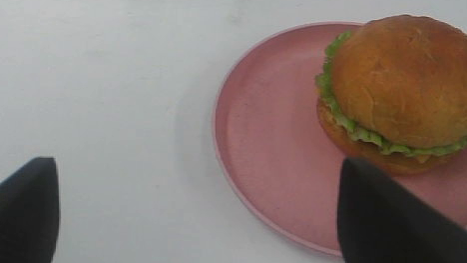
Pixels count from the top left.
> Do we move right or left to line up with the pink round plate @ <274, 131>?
Right.
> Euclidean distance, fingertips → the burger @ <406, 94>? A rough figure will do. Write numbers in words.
Nine inches.
